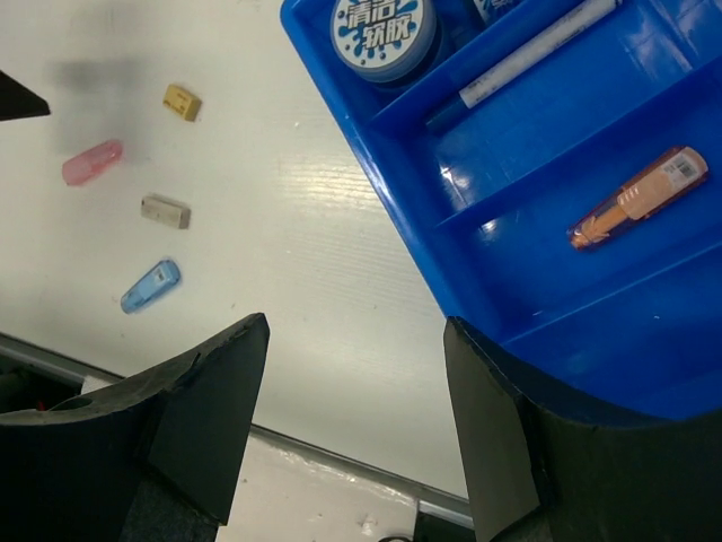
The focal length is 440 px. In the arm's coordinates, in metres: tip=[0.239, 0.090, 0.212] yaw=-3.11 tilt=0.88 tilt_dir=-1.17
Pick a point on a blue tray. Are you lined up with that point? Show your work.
Blue tray: at (621, 318)
Spot straight below the gripper: (442, 289)
Gap right in the picture ≈ 0.098 m
Gap up in the picture ≈ -0.022 m
Picture right, in the arm's axes = (cos(yaw), sin(yaw)) = (cos(-3.11), sin(-3.11)) = (-1.000, -0.032)
Picture up, in the arm's axes = (-sin(yaw), cos(yaw)) = (0.032, -1.000)
Move = gap right × picture right + gap up × picture up = 0.098 × (-1.000, -0.032) + (-0.022) × (0.032, -1.000) = (-0.099, 0.019) m
Goal = tip + move = (0.239, 0.090) + (-0.099, 0.019) = (0.140, 0.109) m
Length of the move = √((-0.099)² + 0.019²) = 0.101 m
Lined up (within 0.02 m)? 0.101 ≥ 0.02, so no
